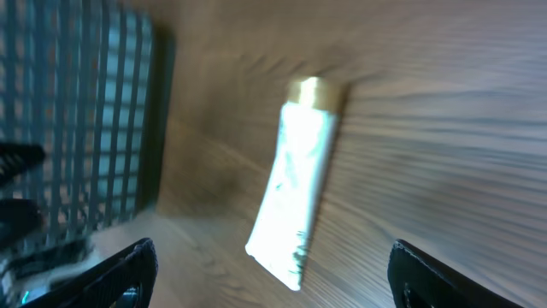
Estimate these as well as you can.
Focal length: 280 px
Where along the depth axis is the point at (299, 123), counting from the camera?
23.9 cm
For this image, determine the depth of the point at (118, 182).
42.7 cm
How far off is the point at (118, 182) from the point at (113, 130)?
8.5 cm
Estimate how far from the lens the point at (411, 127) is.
21.8 cm
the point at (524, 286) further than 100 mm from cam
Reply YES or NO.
YES
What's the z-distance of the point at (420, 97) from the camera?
21.3 cm
